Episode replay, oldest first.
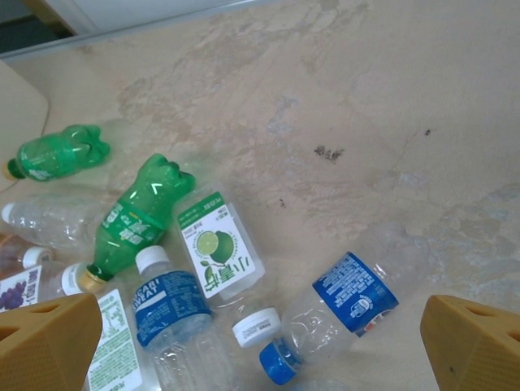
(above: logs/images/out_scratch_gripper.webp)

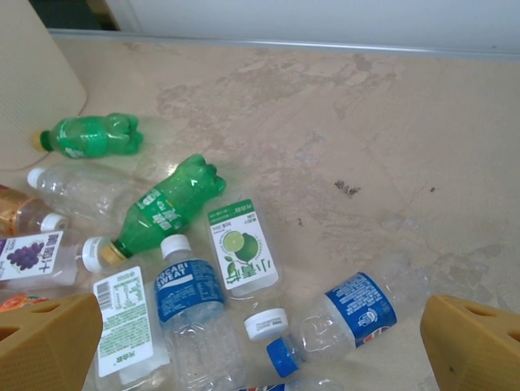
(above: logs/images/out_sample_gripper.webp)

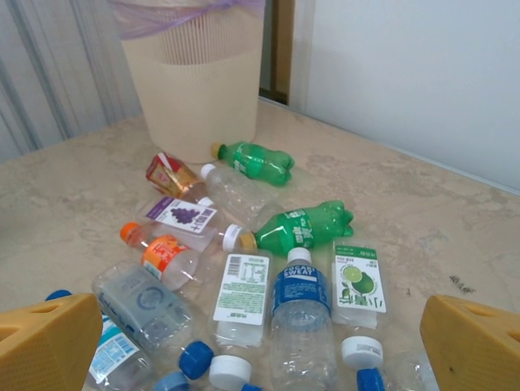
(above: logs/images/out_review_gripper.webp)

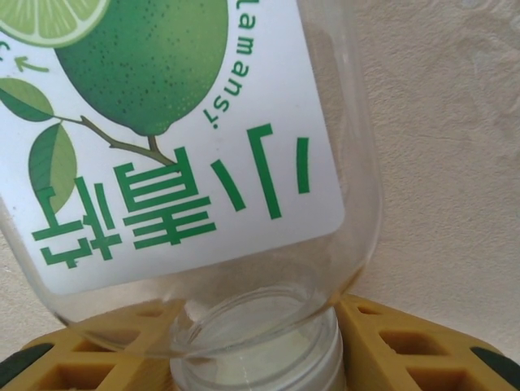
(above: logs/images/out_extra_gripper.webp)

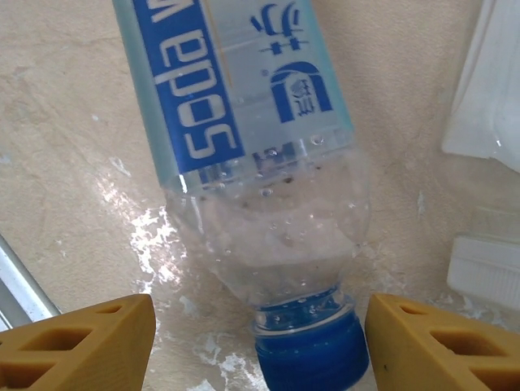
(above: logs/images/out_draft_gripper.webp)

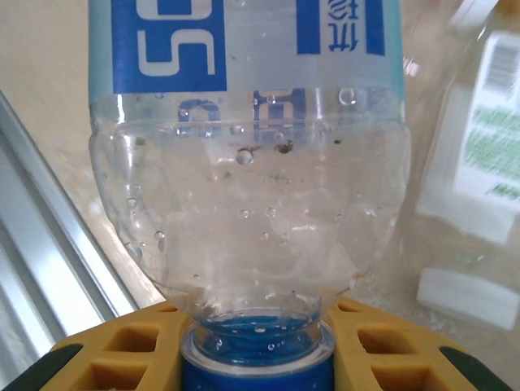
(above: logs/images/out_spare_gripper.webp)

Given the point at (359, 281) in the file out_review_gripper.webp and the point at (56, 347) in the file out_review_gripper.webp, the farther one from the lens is the point at (359, 281) in the file out_review_gripper.webp.
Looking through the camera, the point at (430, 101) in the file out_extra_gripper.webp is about 8.3 centimetres away.
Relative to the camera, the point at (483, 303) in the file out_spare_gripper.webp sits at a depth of 14.0 centimetres.
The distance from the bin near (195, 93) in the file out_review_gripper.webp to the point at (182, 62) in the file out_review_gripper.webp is 5.7 centimetres.
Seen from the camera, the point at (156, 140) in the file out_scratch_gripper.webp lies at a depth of 44.3 centimetres.
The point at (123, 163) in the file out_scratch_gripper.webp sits 44.7 centimetres from the camera.
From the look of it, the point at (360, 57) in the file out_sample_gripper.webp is 52.6 centimetres from the camera.
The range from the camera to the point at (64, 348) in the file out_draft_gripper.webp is 7.3 centimetres.
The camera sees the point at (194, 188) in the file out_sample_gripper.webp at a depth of 37.1 centimetres.
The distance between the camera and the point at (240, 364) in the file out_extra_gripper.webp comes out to 6.8 centimetres.
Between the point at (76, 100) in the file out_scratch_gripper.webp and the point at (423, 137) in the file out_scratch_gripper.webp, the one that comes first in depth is the point at (423, 137) in the file out_scratch_gripper.webp.
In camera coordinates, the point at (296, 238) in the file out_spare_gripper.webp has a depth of 7.3 centimetres.
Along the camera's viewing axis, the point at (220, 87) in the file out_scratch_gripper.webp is 44.4 centimetres out.
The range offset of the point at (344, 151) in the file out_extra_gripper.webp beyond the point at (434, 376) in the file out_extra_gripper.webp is 2.9 centimetres.
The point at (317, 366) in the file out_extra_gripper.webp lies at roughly 6.9 centimetres from the camera.
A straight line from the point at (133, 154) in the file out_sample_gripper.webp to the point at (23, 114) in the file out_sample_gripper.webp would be 16.2 centimetres long.
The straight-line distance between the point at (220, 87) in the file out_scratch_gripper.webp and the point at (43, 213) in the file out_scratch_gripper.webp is 27.3 centimetres.
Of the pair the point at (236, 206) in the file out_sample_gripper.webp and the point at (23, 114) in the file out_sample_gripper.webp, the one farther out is the point at (23, 114) in the file out_sample_gripper.webp.
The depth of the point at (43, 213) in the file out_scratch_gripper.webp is 38.1 centimetres.
